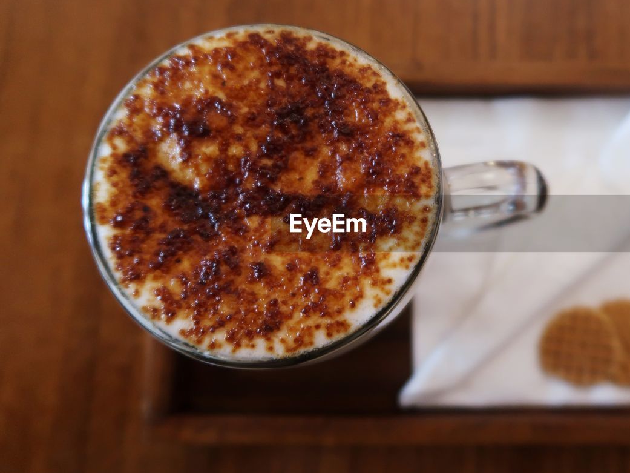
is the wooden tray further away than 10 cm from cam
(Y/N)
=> Y.
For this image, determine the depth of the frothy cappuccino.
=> Roughly 16.2 cm from the viewpoint.
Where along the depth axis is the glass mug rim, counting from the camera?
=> 15.4 cm or so.
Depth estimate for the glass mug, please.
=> Maybe 19.7 cm.
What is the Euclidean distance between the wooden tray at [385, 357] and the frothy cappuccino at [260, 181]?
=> I get 8.0 cm.
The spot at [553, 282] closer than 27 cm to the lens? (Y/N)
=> Y.
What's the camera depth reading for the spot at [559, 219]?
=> Estimated at 21.7 cm.
